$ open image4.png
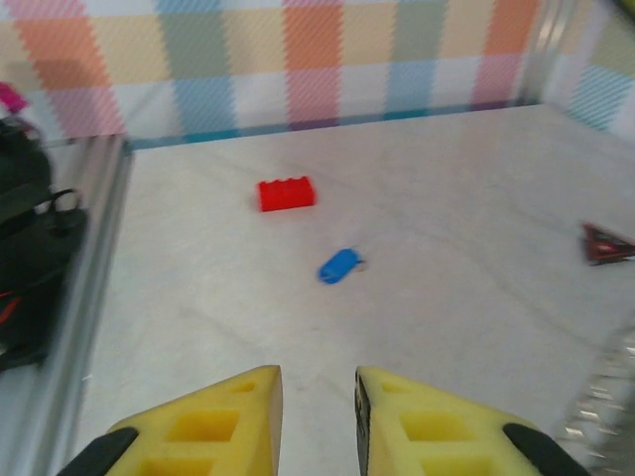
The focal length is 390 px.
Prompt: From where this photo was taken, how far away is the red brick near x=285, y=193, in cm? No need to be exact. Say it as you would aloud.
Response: forty-four centimetres

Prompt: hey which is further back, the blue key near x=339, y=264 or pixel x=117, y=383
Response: the blue key near x=339, y=264

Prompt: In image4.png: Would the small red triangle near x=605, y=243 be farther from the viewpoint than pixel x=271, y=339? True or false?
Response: true

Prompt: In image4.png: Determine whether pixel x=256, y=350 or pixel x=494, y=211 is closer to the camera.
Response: pixel x=256, y=350

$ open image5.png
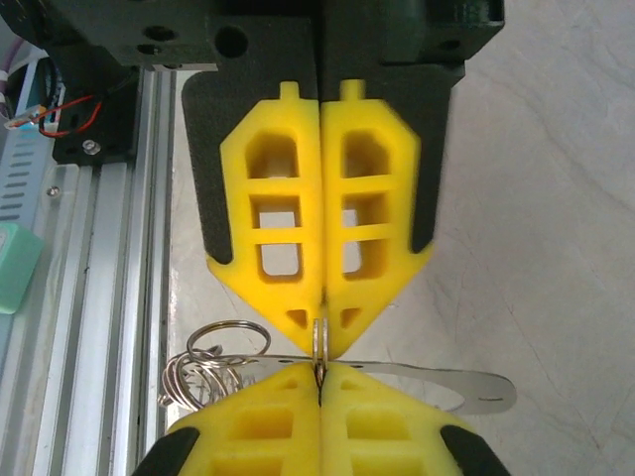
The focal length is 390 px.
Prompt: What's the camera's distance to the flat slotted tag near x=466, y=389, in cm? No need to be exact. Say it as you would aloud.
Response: twenty-six centimetres

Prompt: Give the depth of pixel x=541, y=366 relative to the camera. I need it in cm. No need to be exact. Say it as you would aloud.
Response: twenty-seven centimetres

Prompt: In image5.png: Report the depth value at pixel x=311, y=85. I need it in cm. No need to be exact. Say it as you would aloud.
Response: eight centimetres

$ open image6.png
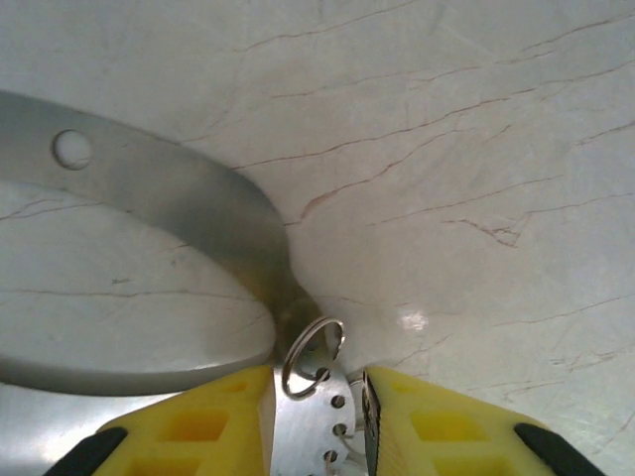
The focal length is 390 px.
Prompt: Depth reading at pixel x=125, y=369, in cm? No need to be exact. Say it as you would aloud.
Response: ten centimetres

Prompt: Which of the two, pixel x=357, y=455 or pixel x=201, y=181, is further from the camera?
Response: pixel x=357, y=455

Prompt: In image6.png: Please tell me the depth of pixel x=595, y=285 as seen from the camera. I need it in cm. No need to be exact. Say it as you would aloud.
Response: eleven centimetres

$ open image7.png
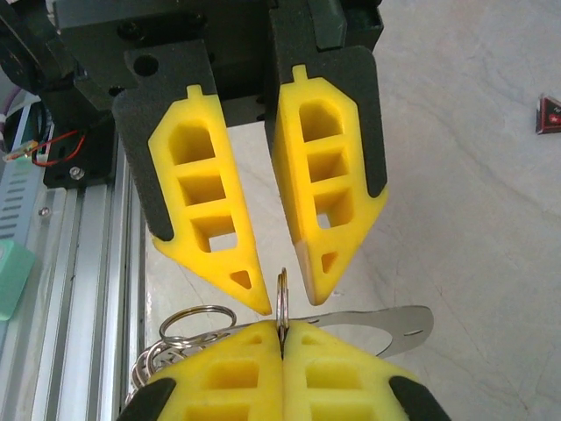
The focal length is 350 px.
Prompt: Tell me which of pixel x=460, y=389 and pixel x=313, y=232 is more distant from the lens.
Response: pixel x=460, y=389

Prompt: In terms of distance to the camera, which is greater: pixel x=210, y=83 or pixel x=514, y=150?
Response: pixel x=514, y=150

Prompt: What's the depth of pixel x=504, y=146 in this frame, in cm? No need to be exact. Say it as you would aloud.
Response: thirty-nine centimetres

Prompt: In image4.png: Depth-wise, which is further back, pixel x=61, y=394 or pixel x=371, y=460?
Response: pixel x=61, y=394

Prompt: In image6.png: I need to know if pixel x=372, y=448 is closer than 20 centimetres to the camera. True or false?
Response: true

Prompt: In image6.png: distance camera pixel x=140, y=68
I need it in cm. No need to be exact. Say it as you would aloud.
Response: nine centimetres

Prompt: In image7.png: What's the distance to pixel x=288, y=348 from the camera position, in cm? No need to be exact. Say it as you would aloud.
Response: seven centimetres

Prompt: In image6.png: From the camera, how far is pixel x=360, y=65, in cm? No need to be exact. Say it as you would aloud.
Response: nine centimetres

